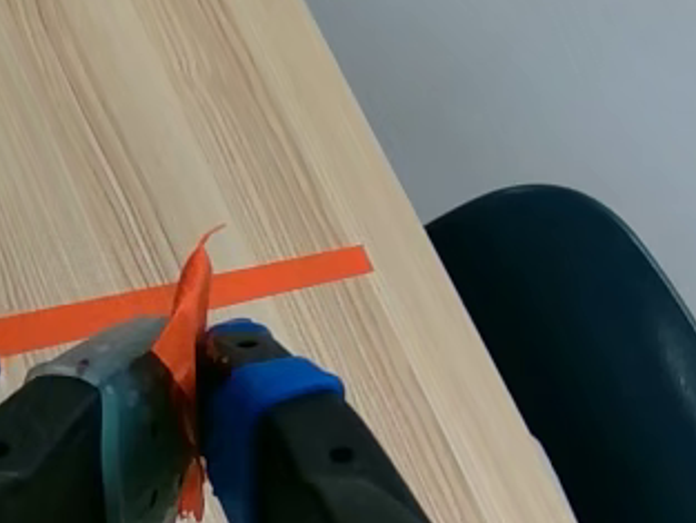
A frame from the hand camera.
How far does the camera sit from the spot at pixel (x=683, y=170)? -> around 123.2 cm
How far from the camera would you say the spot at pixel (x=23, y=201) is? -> around 44.6 cm
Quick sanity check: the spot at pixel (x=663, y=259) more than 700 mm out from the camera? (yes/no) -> yes
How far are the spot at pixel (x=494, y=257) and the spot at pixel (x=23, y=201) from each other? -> around 33.0 cm
